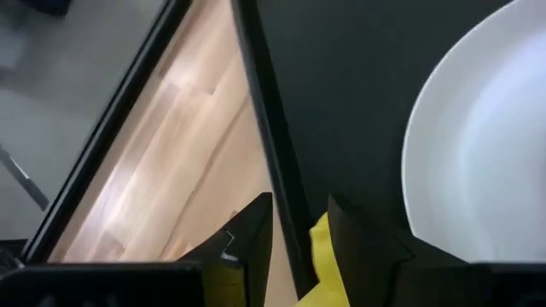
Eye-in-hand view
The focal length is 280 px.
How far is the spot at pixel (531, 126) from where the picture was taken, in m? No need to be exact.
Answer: 0.20 meters
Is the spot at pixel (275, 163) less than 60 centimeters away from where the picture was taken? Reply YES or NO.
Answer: YES
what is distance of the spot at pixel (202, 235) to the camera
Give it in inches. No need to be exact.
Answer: 11 inches
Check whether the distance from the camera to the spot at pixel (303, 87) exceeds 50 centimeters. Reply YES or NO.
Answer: NO
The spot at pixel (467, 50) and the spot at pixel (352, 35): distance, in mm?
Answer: 104 millimeters
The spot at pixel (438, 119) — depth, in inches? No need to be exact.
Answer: 8 inches
